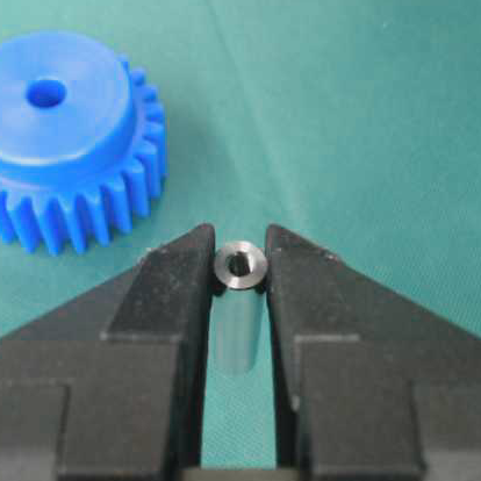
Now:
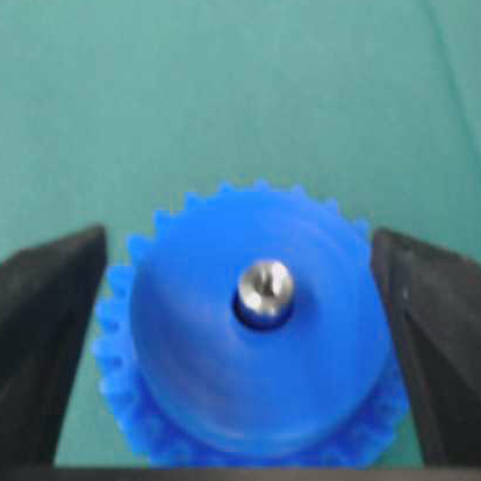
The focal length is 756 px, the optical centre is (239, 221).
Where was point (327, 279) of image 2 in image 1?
[89, 78]
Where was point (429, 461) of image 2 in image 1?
on the gripper
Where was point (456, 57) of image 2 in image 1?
out of view
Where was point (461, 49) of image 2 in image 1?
out of view
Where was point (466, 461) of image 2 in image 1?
on the gripper
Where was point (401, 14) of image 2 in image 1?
out of view
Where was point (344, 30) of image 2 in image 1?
out of view
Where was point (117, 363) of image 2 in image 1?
out of view
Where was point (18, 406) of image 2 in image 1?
on the gripper
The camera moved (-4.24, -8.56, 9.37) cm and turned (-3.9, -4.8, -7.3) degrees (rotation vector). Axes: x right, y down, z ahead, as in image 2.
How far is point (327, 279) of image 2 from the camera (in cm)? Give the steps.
In image 1: (89, 78)
Lens distortion: small
Corrected for the turn = (89, 78) rotated by (3.9, 4.8, 7.3) degrees = (175, 12)
Parallax in y = 12 - 279 = -267 px
Pixels from centre = 12 - 221 = -209 px
Depth = (focal length * move down - pixels from centre * move ahead) / parallax = (756 * (-8.56) - (-209) * 9.37) / (-267) = (-6471.36 - (-1958.33)) / (-267) = -4513.03 / (-267) = 16.9 cm
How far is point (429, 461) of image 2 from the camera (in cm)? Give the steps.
In image 1: it moves with the camera, so can't triangulate
Depth ≈ 12.2 cm
